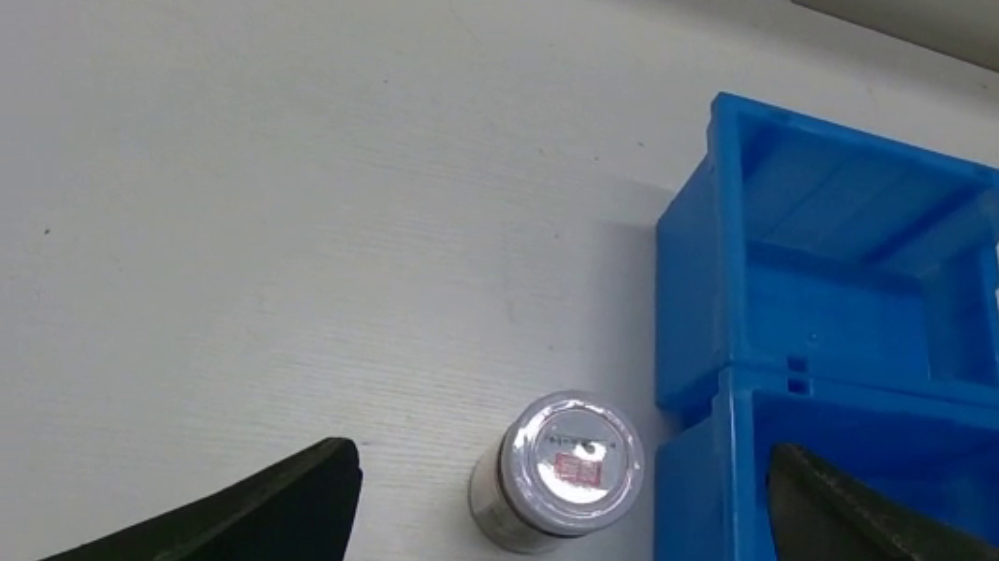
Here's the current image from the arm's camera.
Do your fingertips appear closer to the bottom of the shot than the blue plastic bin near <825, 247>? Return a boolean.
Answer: True.
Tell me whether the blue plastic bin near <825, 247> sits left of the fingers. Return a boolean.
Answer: False
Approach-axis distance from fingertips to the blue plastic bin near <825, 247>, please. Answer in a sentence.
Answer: Along the tool axis, the blue plastic bin near <825, 247> sits beyond the tool tip by 11.9 inches.
